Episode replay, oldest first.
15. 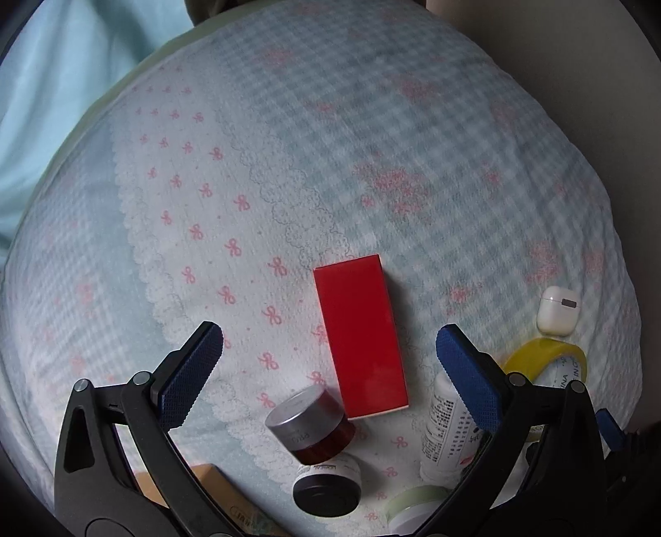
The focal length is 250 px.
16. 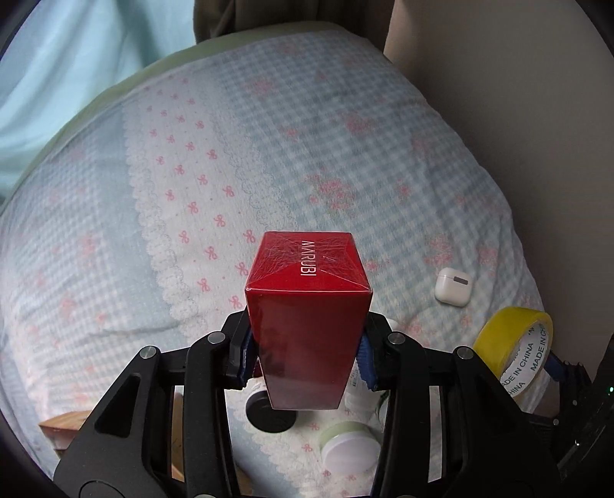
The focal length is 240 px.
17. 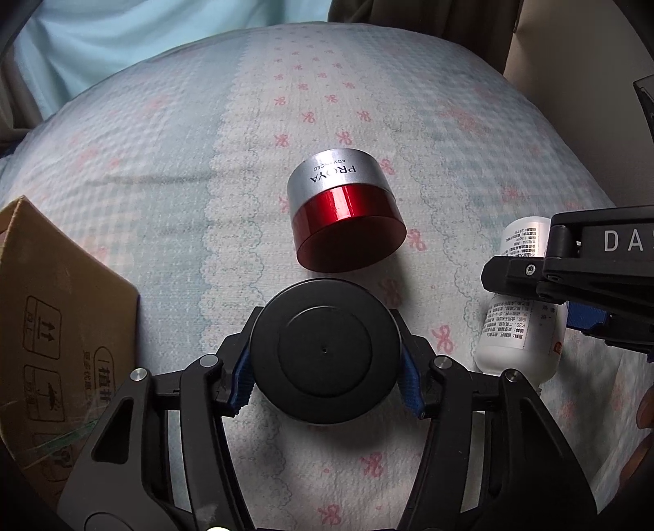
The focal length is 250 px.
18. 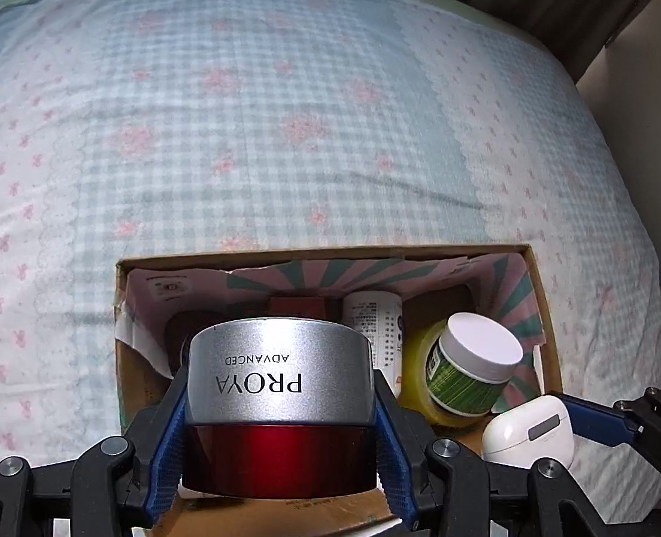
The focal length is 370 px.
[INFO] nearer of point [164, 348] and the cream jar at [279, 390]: The cream jar at [279, 390].
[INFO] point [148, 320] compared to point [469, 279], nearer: Point [148, 320].
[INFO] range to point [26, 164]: 266 mm.
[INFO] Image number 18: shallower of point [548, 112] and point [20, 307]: Point [20, 307].
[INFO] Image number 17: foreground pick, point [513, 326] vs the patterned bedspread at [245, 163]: Point [513, 326].
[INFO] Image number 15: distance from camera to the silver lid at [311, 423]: 138 mm.
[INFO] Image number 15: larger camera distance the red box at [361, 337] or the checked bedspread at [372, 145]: The checked bedspread.
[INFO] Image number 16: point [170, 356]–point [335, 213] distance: 244 mm.
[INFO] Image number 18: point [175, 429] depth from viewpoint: 78 mm.
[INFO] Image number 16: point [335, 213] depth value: 286 mm.
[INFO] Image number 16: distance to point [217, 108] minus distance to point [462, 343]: 52 mm.
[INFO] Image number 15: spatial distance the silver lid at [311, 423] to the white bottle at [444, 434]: 102 mm.
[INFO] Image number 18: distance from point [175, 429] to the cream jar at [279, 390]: 30 mm.
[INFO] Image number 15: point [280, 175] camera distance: 209 mm.
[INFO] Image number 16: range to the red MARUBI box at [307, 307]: 77 mm.
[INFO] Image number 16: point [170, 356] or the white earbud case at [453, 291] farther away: The white earbud case at [453, 291].
